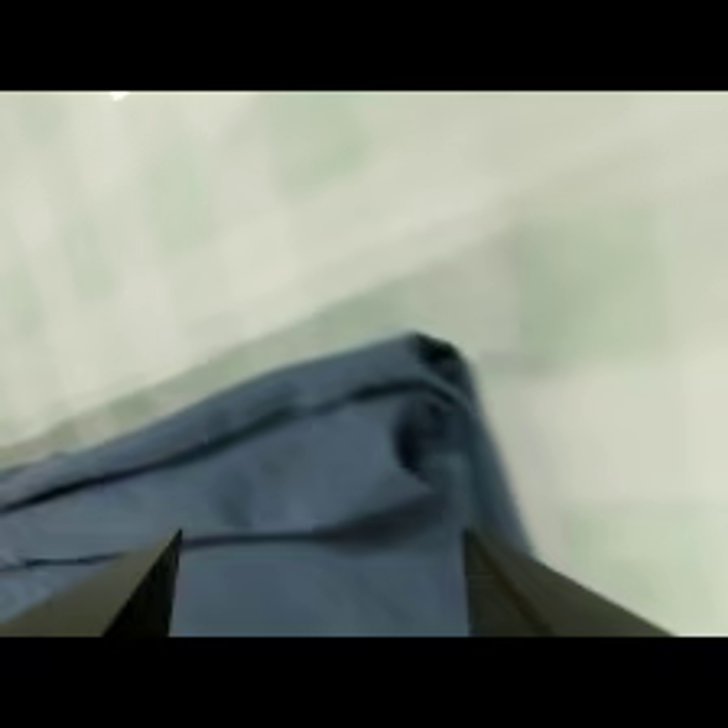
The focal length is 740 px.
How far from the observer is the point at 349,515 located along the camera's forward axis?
10.43 inches

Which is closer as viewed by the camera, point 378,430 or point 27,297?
point 378,430

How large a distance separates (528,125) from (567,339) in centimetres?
5.6

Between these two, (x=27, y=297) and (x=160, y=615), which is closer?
(x=160, y=615)

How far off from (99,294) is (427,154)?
0.191 metres

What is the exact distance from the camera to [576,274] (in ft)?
0.632

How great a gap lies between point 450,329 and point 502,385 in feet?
0.075

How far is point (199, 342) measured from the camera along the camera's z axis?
308mm

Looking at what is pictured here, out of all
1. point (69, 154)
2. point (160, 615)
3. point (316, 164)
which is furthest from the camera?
point (69, 154)

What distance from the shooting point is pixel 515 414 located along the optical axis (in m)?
0.219

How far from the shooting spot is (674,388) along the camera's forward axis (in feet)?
0.604

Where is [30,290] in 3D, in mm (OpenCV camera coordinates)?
(-150, -60, 393)

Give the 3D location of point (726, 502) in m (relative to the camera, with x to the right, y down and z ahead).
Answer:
(0.102, 0.024, 0.185)

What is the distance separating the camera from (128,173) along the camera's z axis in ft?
1.023

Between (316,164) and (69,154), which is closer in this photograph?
(316,164)

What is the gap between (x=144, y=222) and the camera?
313mm

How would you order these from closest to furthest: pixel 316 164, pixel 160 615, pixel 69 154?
1. pixel 160 615
2. pixel 316 164
3. pixel 69 154

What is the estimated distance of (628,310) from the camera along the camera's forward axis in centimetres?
18.6

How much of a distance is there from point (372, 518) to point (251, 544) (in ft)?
0.232

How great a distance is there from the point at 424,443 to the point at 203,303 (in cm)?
11.4

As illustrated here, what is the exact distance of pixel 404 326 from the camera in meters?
0.236

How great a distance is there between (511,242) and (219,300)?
129 millimetres

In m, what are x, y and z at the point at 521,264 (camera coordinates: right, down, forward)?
(0.056, -0.038, 0.203)
